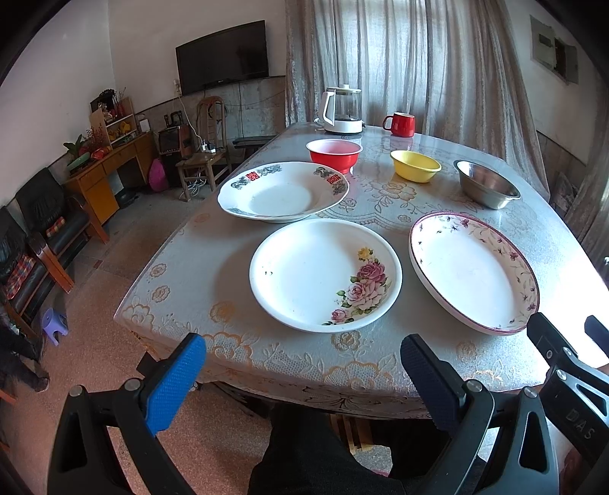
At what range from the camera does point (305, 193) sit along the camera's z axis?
38.5 cm

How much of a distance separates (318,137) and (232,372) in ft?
2.321

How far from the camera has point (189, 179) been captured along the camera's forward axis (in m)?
2.008

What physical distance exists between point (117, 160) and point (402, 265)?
112.35 inches

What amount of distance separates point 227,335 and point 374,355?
140 millimetres

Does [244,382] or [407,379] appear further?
[244,382]

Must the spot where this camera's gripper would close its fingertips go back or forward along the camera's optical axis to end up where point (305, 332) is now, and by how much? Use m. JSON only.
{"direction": "forward", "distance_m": 0.081}

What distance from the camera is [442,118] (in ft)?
4.595

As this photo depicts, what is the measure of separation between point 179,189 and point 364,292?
8.967 ft

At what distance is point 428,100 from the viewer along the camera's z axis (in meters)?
1.327

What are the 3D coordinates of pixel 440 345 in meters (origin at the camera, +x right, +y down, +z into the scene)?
(0.135, 0.078, 0.190)

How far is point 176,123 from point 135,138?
1.861ft

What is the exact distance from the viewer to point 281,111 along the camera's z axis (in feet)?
5.931

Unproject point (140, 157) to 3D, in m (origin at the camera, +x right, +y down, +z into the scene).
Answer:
(-1.917, -1.289, 2.055)

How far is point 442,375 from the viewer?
0.068 meters

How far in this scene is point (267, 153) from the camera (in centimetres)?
57.4

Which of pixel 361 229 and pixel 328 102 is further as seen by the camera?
pixel 328 102

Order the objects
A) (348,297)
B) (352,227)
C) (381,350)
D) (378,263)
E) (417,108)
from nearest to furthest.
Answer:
(381,350)
(348,297)
(378,263)
(352,227)
(417,108)

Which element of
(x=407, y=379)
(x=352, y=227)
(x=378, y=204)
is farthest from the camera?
(x=378, y=204)

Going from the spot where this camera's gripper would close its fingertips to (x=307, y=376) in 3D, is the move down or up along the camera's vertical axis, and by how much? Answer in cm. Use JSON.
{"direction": "down", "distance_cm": 5.9}

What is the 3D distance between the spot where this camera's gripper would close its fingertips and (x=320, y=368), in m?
0.080

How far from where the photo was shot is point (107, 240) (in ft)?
5.819

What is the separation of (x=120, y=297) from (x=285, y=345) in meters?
1.666

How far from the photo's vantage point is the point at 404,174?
16.81 inches

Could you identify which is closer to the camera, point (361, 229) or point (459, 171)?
point (361, 229)

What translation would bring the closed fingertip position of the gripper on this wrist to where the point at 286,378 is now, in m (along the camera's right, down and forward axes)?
(-0.014, 0.063, 0.055)

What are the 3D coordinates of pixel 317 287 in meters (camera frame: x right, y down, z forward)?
(0.016, 0.022, 0.241)
